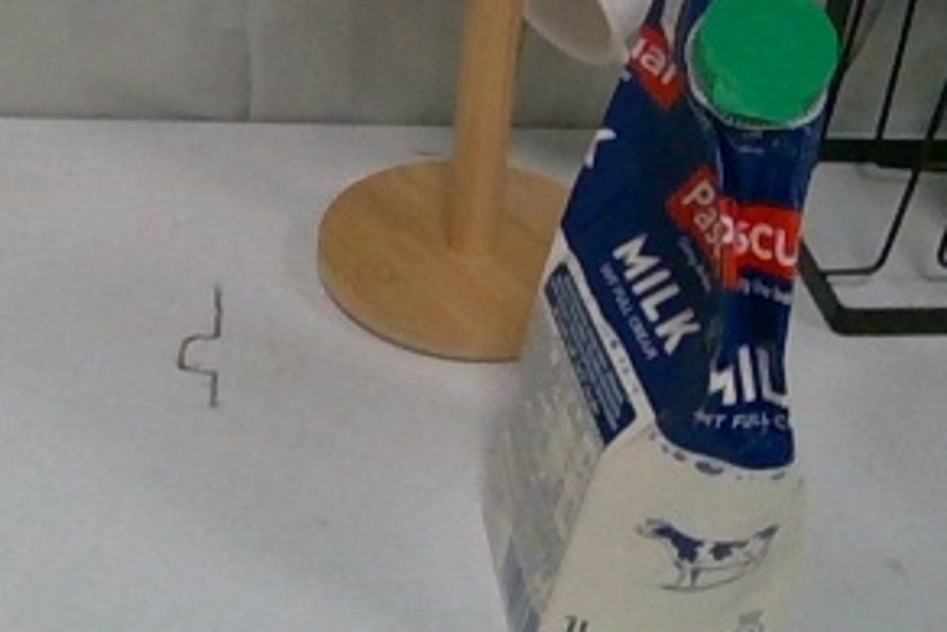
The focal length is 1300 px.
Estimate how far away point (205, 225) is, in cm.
57.3
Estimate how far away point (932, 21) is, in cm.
57.8
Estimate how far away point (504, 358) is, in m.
0.494
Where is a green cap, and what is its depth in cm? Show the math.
Location: (763, 53)
Edges: (699, 23), (827, 86)
Size in the image = sqrt((827 - 699)**2 + (86 - 23)**2) = 143 px
True size ~ 3.0 cm
Distance from the camera = focal length * true size / size in the image = 1300 * 3.0 / 143 = 27.3 cm
